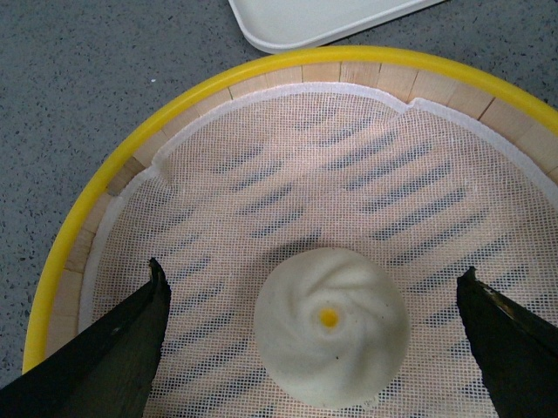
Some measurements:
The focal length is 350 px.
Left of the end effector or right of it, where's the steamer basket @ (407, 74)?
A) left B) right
B
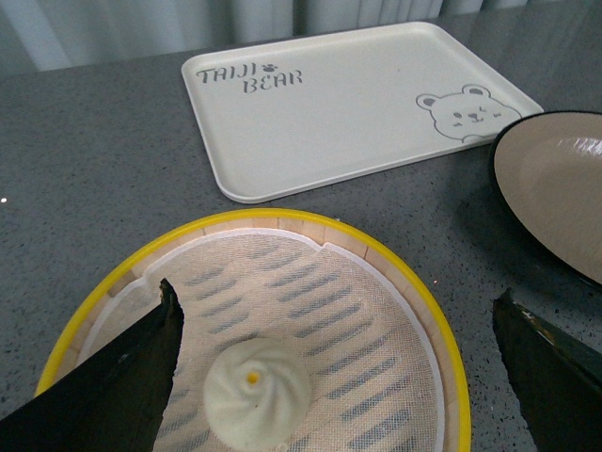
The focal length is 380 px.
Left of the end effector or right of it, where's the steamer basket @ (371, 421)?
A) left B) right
B
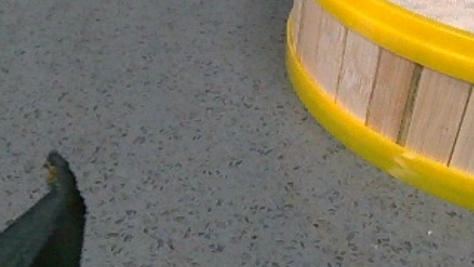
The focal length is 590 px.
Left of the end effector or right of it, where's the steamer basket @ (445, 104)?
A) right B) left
A
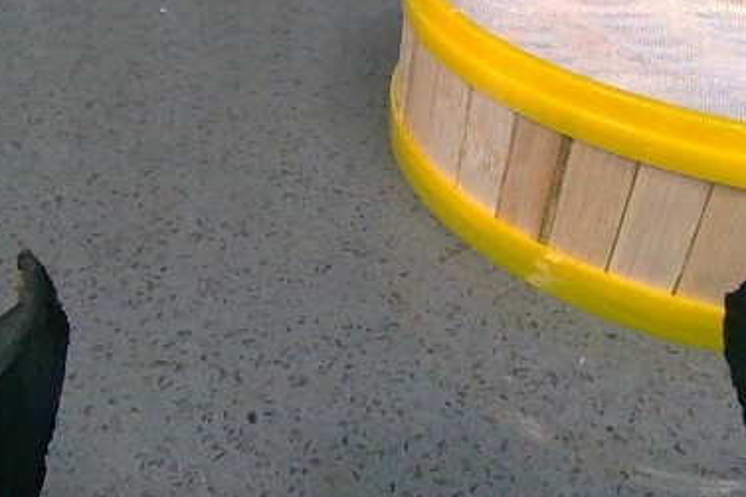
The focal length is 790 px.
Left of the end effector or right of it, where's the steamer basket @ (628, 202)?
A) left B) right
B
